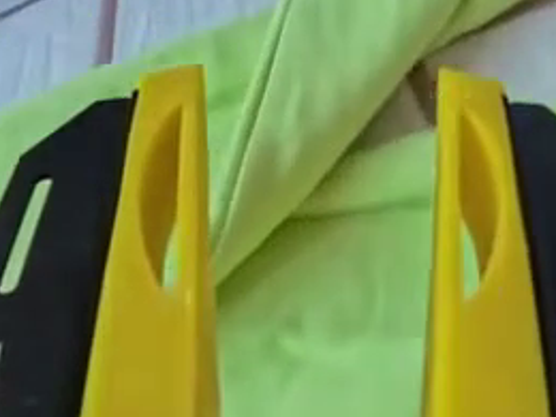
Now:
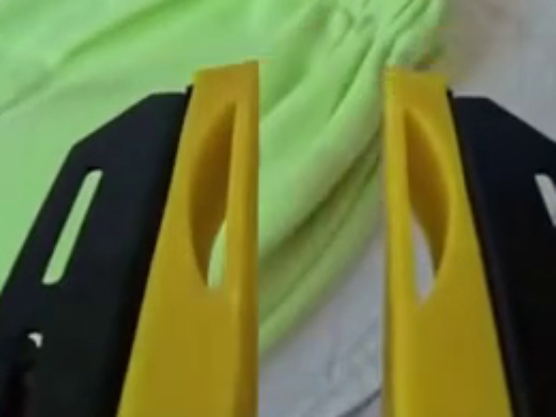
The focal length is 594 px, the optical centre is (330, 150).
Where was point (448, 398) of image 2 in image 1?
moved
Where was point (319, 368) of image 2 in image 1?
out of view
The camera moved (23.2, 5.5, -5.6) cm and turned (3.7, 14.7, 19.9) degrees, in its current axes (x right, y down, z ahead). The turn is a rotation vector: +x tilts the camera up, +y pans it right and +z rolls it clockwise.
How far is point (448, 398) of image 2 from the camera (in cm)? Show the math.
Match in image 1: it moved, so can't triangulate
Estimated depth ≈ 6.7 cm
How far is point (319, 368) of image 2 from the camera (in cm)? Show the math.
Match in image 1: out of view, so can't triangulate
Estimated depth ≈ 30.4 cm
